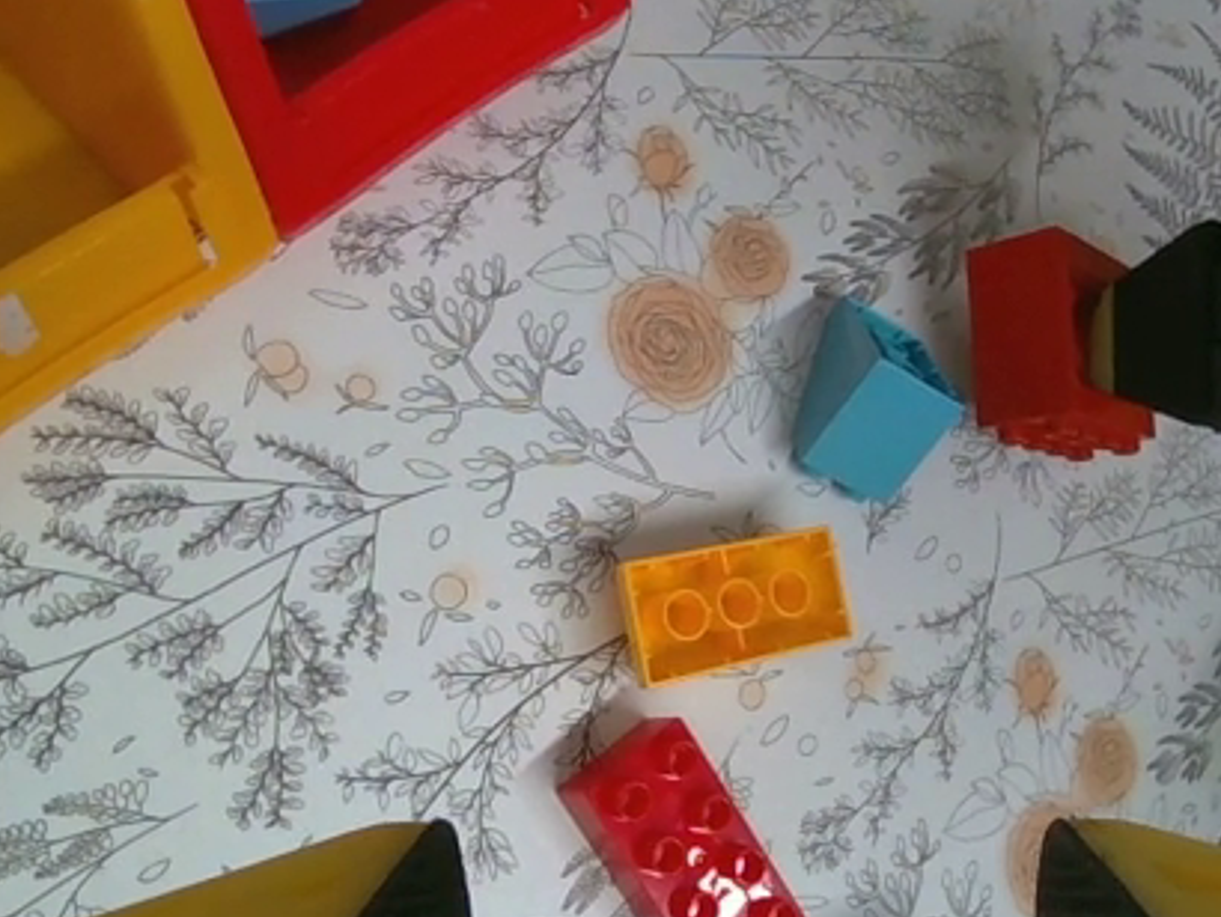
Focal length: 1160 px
Would the centre of the photo get closer to the yellow bin @ 10,174 if the yellow bin @ 10,174 were nudged slightly rightward?
Yes
For someone facing the lens head-on, which arm, right or left, could reach the yellow bin @ 10,174 without crossing their body?
Right
Taking image rows numbered from the top, is the row of the orange lego @ 731,605 minus the row of the blue brick @ 877,406 negative or positive?
Positive
